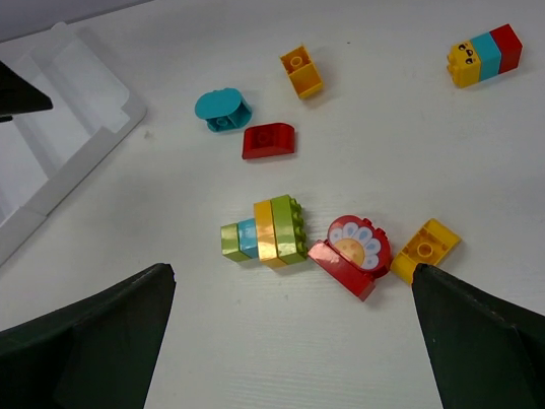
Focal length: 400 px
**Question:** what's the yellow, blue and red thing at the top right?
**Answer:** It's a short stack of toy building bricks with a face on the yellow one.

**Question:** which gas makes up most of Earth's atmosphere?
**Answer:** nitrogen

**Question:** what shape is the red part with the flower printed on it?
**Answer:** round, like a disc

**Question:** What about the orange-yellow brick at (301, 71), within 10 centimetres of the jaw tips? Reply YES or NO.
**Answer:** NO

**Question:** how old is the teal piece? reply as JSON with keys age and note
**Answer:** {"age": null, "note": "can't tell its age from a photo"}

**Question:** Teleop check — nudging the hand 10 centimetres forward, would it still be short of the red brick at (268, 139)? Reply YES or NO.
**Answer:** YES

